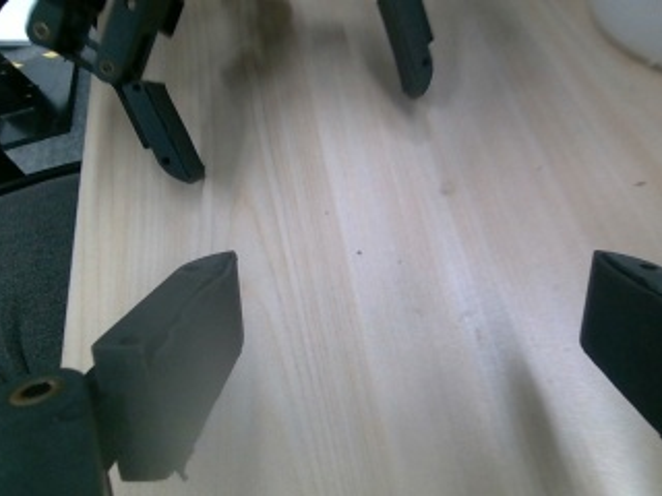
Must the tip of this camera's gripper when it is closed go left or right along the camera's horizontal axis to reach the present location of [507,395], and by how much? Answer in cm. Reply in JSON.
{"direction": "right", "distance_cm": 3.4}

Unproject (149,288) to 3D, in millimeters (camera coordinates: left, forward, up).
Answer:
(67, 174, -15)

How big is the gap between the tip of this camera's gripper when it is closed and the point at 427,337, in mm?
41

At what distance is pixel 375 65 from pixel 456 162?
2.56 inches

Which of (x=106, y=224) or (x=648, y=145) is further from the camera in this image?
(x=106, y=224)

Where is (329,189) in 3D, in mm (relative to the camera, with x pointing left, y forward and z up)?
(0, 177, 23)

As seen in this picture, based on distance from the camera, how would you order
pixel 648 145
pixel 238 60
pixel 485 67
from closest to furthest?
pixel 648 145, pixel 485 67, pixel 238 60

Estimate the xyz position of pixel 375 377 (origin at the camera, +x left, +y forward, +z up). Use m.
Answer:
(-0.014, 0.141, -0.041)

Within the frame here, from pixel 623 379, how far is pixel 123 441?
0.284ft

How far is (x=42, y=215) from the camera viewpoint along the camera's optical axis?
11.35 inches

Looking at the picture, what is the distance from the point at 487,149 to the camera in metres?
0.169

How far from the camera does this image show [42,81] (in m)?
1.350

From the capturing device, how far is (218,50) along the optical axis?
227mm

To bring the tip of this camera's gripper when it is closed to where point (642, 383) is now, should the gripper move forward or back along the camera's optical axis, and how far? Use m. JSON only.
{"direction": "back", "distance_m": 0.036}

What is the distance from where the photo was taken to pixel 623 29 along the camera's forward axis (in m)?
0.167

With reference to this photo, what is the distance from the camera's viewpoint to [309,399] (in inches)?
5.62

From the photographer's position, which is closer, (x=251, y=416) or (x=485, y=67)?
(x=251, y=416)

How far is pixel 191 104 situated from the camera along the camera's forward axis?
0.702ft

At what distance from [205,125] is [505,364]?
160 mm

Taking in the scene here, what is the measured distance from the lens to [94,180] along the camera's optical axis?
0.206 metres

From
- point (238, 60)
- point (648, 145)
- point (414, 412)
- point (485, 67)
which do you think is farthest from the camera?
point (238, 60)

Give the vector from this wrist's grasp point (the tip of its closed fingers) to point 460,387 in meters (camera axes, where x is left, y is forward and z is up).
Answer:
(-0.020, 0.023, -0.036)

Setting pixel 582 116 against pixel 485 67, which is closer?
pixel 582 116

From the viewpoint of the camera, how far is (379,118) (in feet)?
0.612

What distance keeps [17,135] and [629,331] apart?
1518mm

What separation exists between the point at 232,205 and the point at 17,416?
12.8 centimetres

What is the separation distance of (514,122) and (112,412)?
0.164m
